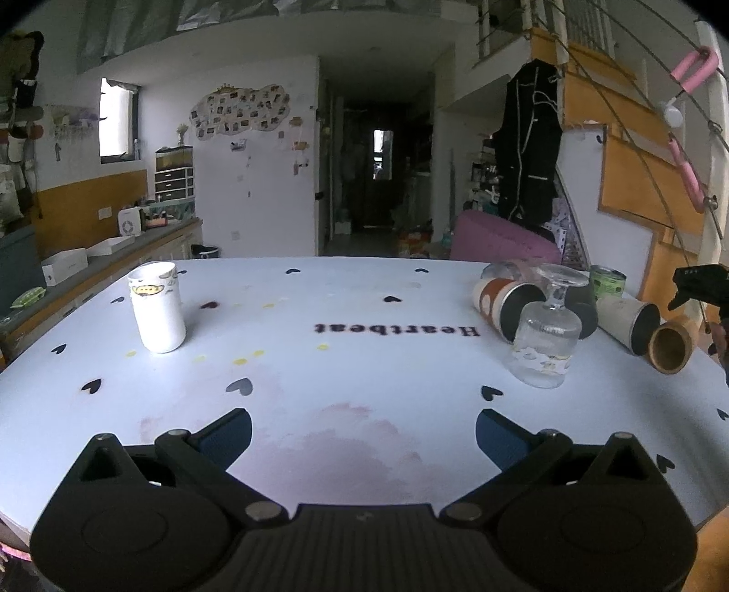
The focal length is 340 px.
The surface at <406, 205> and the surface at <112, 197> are 3.35 m apart.
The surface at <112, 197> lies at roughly 2.05 m from the camera.
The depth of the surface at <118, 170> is 2.08 m.
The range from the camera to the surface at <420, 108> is 3.62 m.
